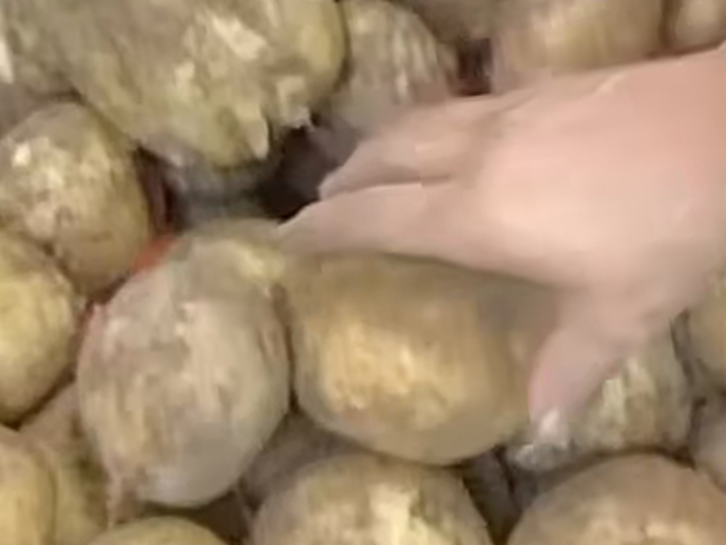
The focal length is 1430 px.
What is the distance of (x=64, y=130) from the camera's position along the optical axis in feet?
1.673

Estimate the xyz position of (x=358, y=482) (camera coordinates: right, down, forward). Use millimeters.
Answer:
(-1, 70, 482)

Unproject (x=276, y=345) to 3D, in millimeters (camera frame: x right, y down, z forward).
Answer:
(-27, 22, 447)

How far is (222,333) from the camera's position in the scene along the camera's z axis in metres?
0.438

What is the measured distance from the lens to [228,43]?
0.476 metres

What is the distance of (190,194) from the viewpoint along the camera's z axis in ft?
1.869

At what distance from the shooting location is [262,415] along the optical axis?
17.41 inches

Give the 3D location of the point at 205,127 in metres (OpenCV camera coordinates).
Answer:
(-0.054, -0.050, 0.493)

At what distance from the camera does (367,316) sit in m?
0.446

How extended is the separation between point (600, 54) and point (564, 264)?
0.153 m

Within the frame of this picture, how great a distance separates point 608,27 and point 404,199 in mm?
147

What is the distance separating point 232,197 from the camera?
578 millimetres

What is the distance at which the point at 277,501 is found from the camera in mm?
491

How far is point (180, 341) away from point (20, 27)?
15.4 centimetres

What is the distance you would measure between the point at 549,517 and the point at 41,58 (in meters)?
0.243

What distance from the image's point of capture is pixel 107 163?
507 millimetres

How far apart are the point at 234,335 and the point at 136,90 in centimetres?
10.0

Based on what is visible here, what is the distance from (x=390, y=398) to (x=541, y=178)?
9.5 cm

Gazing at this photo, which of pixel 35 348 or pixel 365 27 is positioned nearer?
pixel 35 348
